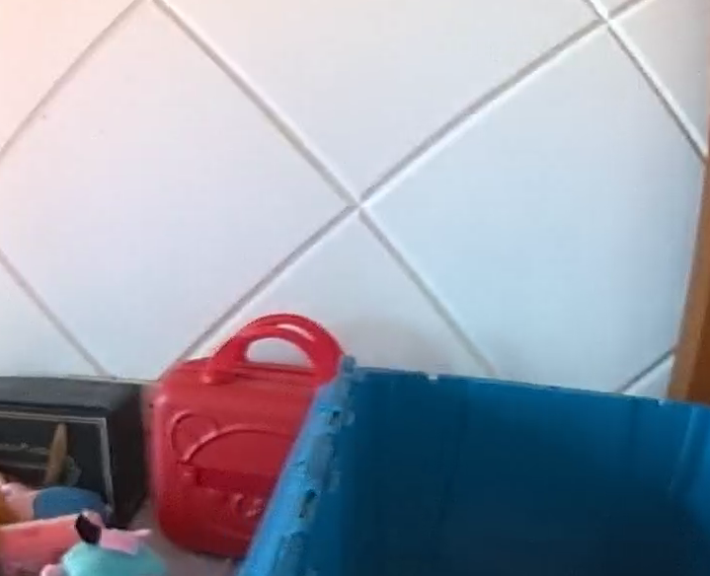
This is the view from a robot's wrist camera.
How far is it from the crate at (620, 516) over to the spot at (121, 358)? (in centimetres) 65.6
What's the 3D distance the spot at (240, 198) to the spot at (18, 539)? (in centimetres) 47.7
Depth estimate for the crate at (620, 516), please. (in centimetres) 52.4
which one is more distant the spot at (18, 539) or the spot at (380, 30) spot at (380, 30)
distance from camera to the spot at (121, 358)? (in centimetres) 79.7
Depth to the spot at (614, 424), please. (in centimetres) 52.0
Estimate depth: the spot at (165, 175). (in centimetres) 75.6
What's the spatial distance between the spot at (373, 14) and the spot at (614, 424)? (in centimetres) 54.6
